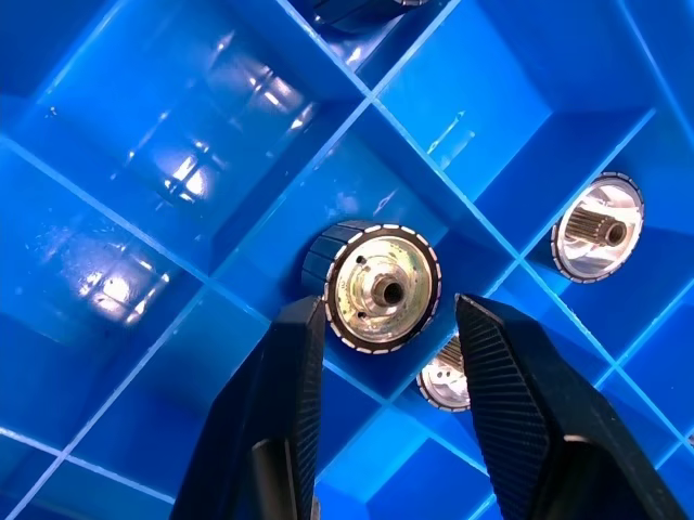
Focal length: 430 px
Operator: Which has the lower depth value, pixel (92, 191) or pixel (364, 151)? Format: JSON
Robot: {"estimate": "pixel (92, 191)"}
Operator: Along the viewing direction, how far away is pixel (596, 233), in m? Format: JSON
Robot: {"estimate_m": 0.133}
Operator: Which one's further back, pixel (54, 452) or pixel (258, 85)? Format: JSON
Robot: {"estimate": "pixel (258, 85)"}
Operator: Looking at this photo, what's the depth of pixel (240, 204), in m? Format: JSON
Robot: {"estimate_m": 0.129}
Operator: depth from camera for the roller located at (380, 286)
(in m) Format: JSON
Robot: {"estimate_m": 0.122}
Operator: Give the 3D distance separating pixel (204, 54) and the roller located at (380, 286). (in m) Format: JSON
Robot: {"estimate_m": 0.080}
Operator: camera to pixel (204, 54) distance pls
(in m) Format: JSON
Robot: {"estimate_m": 0.115}
